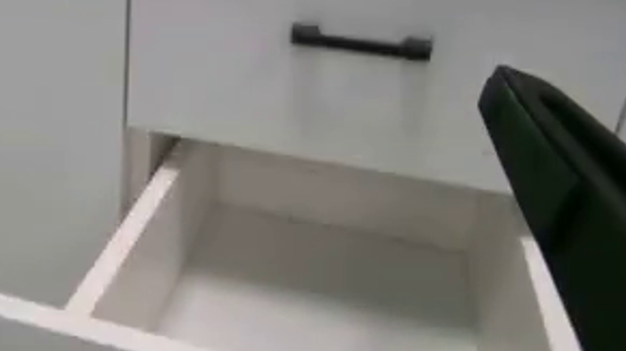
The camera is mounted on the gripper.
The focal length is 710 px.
[INFO] dist the surface at (308, 95) to the surface at (528, 113): 0.45 meters.
[INFO] range to the surface at (308, 95): 0.57 meters.
[INFO] camera depth of the surface at (242, 240): 0.76 meters.
[INFO] range to the surface at (198, 31): 0.56 meters.
[INFO] point-to-point distance the surface at (242, 240)–the surface at (198, 31): 0.28 meters.
[INFO] depth at the surface at (596, 91): 0.55 meters.
[INFO] distant one of the surface at (528, 113), the surface at (566, 22): The surface at (566, 22).
